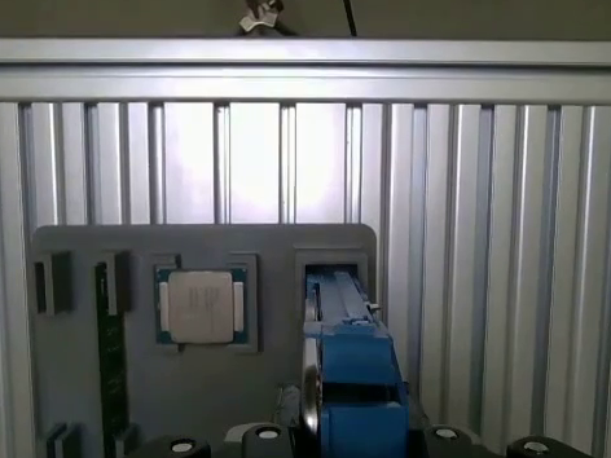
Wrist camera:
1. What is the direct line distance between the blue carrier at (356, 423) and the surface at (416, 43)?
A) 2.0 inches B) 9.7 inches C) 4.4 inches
B
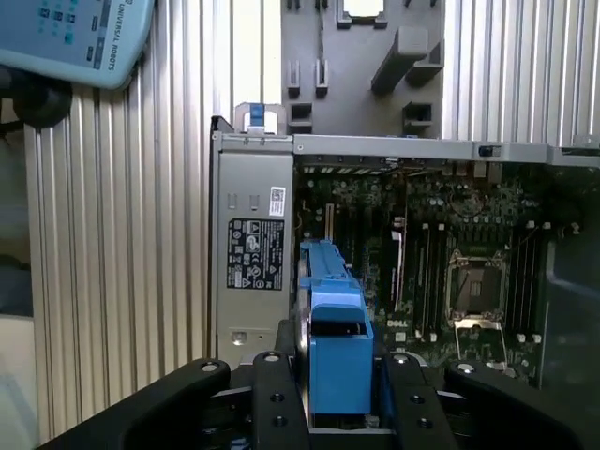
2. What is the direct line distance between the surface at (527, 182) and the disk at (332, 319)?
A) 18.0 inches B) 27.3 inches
A
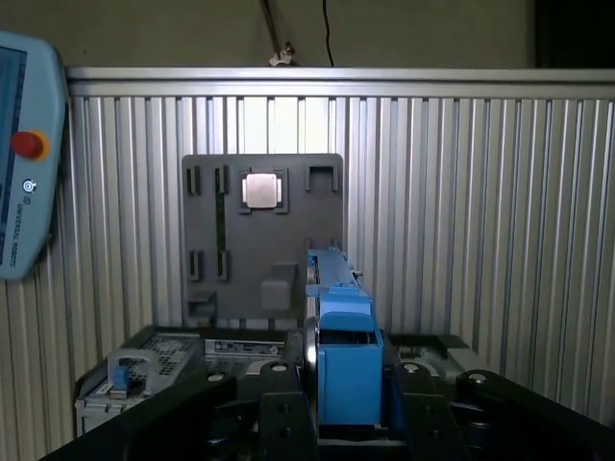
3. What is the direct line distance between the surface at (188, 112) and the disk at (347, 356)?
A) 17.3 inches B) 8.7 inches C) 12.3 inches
A
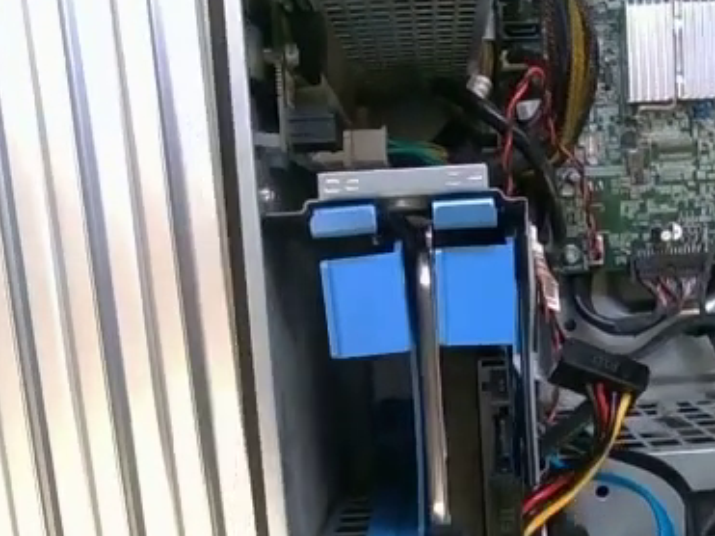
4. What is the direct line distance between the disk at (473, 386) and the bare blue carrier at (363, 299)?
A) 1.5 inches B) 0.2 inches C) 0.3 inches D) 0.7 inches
A
